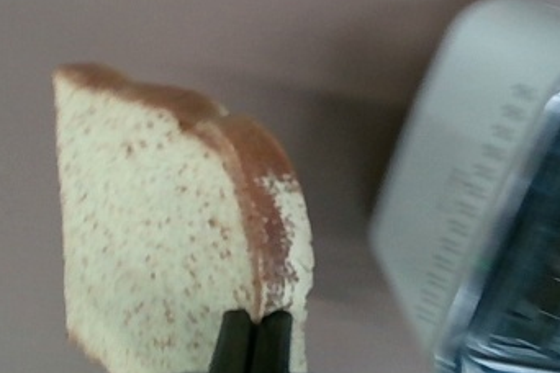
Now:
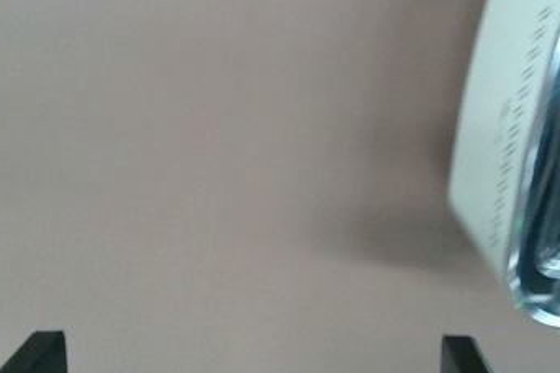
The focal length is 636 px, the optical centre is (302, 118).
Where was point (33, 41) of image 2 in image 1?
out of view
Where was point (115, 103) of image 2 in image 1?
[4, 93]
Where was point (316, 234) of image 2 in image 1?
hidden
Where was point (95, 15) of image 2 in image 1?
out of view
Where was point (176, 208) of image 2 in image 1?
hidden
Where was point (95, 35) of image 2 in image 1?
out of view
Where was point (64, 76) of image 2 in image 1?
out of view
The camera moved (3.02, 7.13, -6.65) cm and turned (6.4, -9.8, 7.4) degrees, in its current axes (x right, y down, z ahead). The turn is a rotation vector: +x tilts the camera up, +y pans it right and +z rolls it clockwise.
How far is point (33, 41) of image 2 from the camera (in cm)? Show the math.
Match in image 1: out of view, so can't triangulate
Estimated depth ≈ 54.4 cm
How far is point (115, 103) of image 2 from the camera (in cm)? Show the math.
Match in image 1: (4, 93)
Lens distortion: small
Corrected for the turn = (4, 93) rotated by (-6.4, 9.8, -7.4) degrees = (130, 193)
Shift in y = 193 − 103 = 90 px
Pixels from centre = 193 − 118 = 75 px
Depth = (focal length × move down − pixels from centre × move ahead) / shift = (636 × 7.13 − 75 × (-6.65)) / 90 = (4534.68 − (-498.75)) / 90 = 5033.43 / 90 = 55.9 cm
